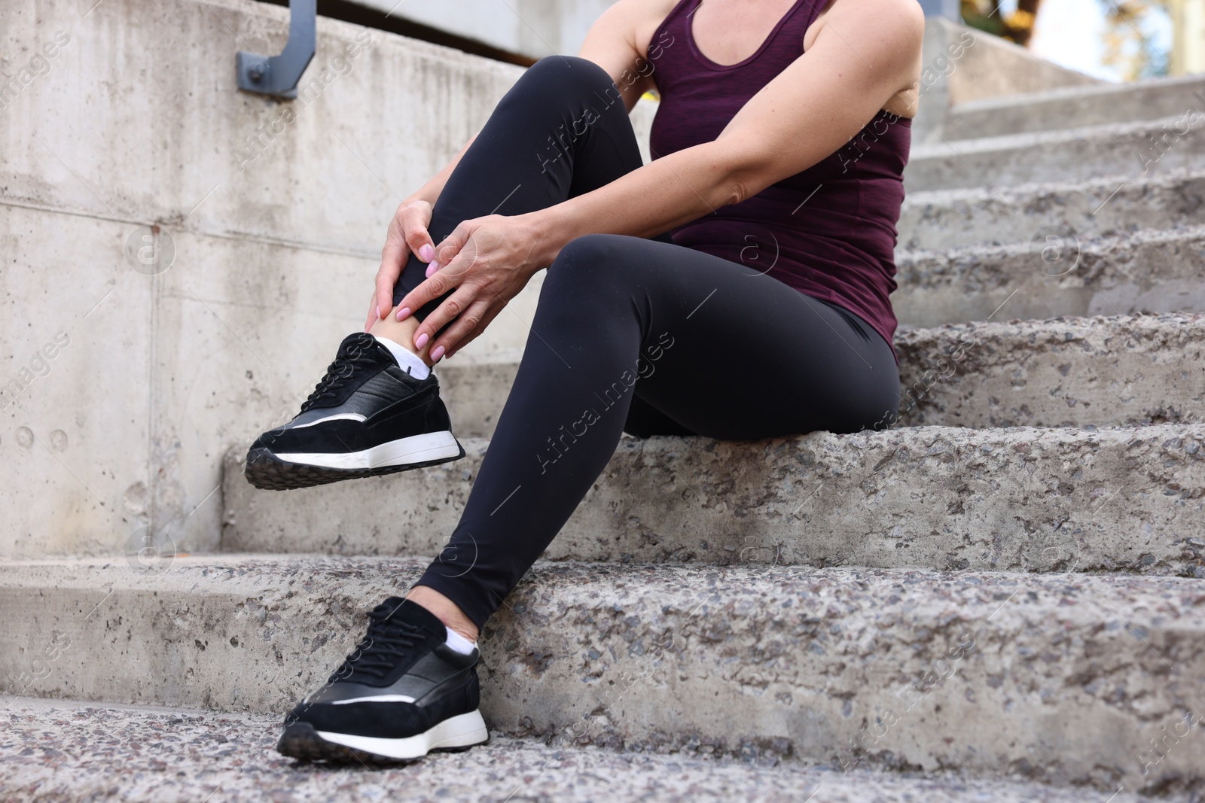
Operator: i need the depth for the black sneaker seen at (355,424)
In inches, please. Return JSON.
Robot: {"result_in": 62.8}
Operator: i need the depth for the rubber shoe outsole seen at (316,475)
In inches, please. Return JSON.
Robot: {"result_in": 62.0}
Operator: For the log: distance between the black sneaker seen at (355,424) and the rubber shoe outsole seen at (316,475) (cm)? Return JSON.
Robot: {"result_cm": 7.0}
